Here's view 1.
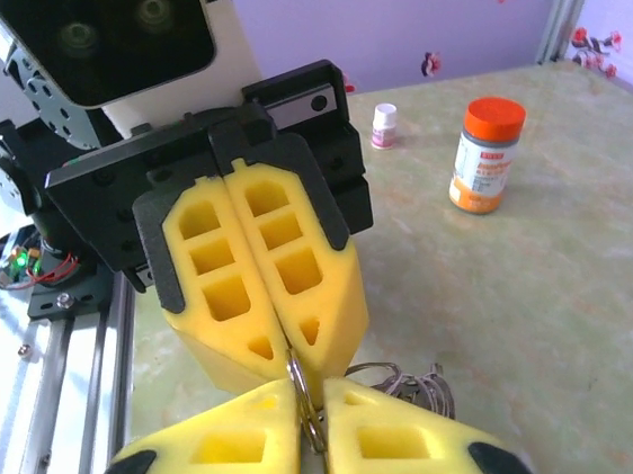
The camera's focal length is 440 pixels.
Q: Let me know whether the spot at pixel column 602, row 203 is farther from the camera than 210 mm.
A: Yes
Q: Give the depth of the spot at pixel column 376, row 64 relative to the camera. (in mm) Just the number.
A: 748
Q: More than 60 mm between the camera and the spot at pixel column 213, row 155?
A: Yes
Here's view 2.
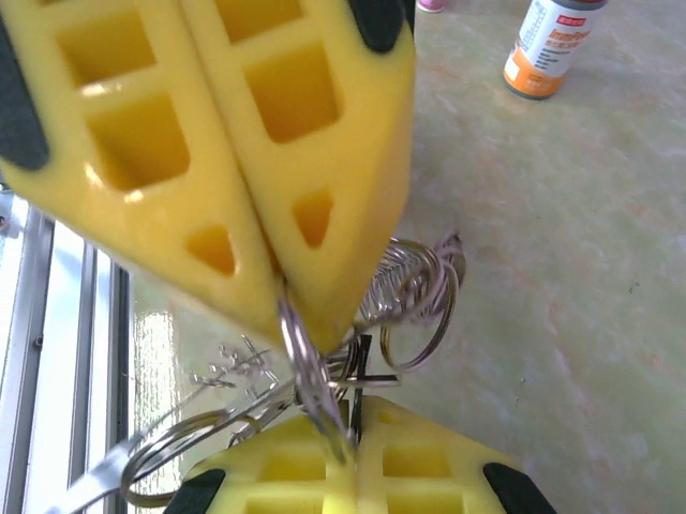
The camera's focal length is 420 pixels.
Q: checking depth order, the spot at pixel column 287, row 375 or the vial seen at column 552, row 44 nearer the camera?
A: spot at pixel column 287, row 375
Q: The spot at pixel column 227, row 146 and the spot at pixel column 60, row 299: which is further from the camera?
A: spot at pixel column 60, row 299
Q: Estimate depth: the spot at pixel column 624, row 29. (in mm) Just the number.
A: 443
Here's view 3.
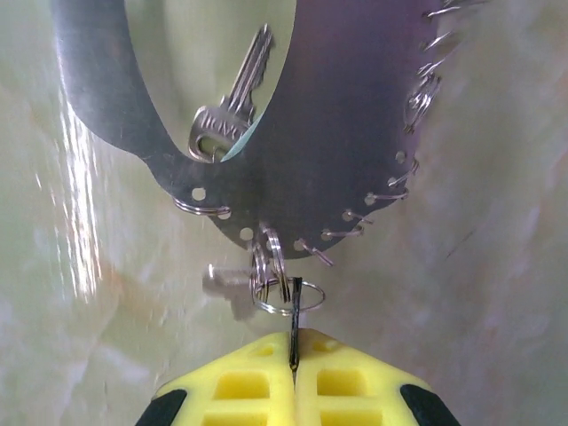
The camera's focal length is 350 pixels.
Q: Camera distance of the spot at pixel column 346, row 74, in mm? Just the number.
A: 126
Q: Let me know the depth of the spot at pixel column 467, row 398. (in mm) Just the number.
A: 184
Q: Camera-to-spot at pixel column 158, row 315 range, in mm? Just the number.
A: 146
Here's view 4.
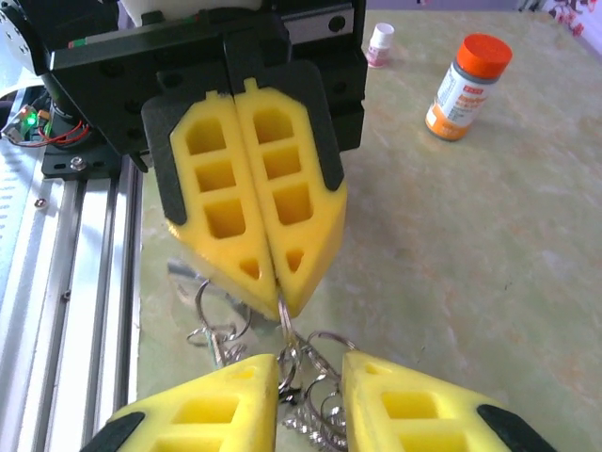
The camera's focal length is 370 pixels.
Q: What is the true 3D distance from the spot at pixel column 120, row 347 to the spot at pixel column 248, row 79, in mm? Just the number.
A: 256
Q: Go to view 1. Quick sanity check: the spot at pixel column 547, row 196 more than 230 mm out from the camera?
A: Yes
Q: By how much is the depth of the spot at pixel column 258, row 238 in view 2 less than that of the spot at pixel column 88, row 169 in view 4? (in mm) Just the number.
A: 306
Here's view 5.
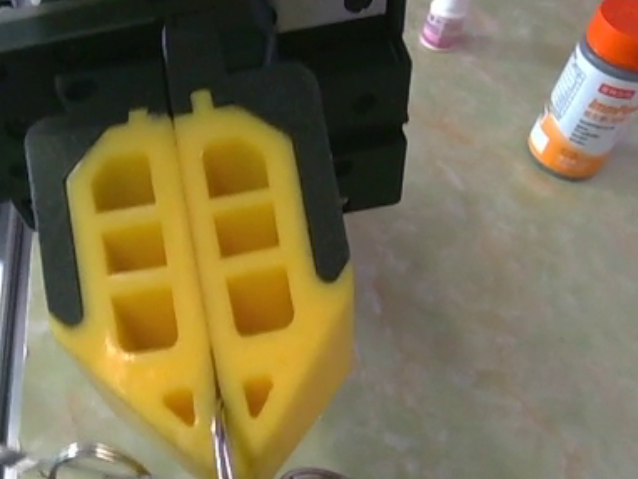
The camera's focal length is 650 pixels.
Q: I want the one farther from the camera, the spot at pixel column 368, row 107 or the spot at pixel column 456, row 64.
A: spot at pixel column 456, row 64
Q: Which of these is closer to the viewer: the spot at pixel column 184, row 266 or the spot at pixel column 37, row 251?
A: spot at pixel column 184, row 266
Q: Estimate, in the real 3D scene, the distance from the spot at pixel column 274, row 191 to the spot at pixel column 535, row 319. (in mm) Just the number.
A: 309
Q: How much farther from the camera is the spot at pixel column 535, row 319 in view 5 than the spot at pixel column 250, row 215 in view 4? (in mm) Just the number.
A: 284
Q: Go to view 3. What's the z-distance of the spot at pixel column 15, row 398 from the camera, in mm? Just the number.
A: 145
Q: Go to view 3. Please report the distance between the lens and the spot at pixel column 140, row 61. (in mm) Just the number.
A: 121
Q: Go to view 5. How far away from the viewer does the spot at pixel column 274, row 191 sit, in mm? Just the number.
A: 109
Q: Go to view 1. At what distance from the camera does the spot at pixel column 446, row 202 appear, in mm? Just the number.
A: 480
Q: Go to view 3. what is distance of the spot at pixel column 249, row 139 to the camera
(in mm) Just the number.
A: 125
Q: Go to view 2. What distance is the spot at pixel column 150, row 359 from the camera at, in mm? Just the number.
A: 250
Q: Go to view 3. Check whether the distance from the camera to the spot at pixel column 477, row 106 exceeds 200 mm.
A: No
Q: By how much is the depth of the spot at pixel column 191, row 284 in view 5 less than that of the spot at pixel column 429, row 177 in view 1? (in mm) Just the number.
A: 409
